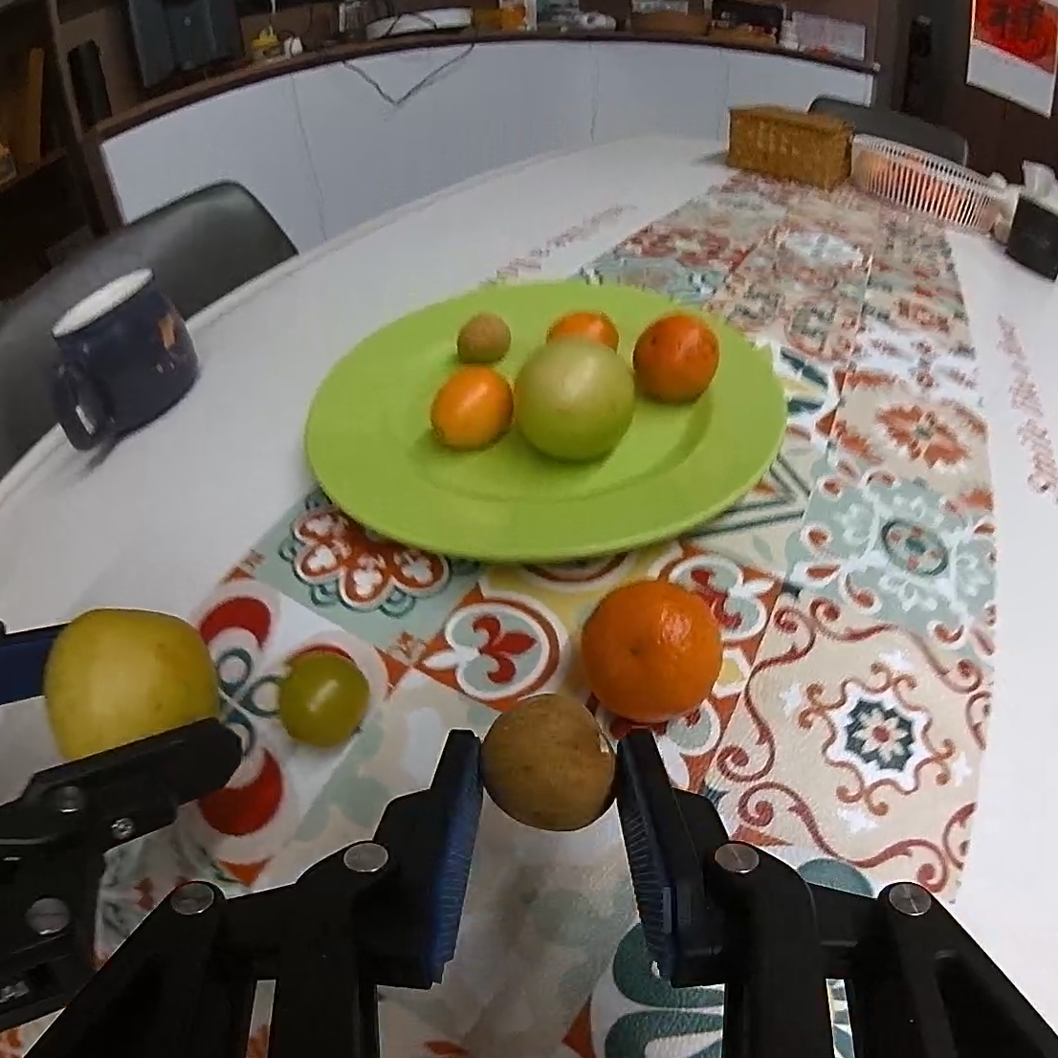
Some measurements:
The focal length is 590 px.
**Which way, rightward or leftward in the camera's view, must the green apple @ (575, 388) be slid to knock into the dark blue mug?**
leftward

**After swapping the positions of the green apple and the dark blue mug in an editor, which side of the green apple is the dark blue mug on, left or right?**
right

